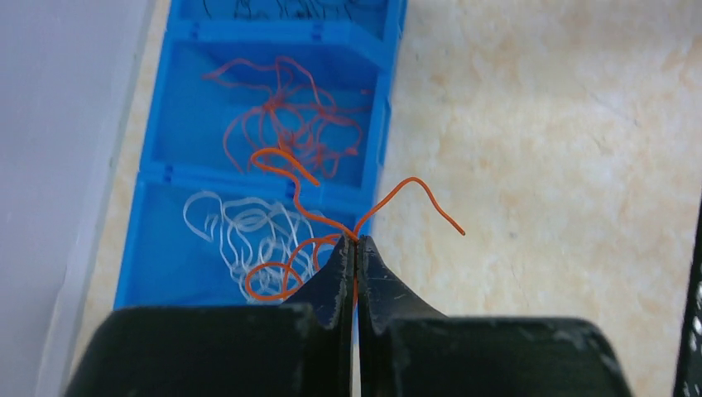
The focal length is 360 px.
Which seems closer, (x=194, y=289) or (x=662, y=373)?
(x=662, y=373)

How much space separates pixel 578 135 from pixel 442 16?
0.680 ft

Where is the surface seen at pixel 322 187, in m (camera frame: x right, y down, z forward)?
(-0.031, -0.010, 0.319)

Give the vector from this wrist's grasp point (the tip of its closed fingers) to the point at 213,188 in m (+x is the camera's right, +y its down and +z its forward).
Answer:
(-0.138, -0.029, 0.195)

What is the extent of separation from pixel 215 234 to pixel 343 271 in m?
0.38

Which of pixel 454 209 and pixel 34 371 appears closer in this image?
pixel 454 209

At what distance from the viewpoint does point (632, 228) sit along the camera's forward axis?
14.27 inches

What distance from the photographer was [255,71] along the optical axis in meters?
0.42

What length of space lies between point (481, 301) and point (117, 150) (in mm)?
535

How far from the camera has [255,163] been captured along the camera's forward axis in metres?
0.45

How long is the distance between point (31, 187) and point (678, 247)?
0.74m

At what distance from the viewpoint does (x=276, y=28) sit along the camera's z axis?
13.60 inches

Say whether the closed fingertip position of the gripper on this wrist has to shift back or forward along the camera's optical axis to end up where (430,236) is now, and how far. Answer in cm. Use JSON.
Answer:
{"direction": "forward", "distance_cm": 25.6}

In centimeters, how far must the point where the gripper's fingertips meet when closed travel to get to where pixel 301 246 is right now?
28.2

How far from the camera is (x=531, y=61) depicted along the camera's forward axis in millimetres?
398

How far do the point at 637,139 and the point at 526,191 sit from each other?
0.401 ft

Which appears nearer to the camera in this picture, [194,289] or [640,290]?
[640,290]

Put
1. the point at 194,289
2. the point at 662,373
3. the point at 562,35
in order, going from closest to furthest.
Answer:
the point at 662,373, the point at 562,35, the point at 194,289

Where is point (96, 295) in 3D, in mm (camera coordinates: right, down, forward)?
(-366, 137, 497)

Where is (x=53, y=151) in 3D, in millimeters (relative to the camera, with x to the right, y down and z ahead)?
(-396, -61, 461)

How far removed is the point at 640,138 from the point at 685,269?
0.449 ft

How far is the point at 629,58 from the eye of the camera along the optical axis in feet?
1.24

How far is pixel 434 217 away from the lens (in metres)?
0.41

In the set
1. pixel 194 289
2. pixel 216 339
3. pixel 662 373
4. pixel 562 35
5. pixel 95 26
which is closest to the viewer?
pixel 216 339

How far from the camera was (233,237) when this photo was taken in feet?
1.46

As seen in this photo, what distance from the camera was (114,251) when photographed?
497 mm

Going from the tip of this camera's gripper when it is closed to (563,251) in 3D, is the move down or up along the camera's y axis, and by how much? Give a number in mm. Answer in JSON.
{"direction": "down", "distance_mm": 36}
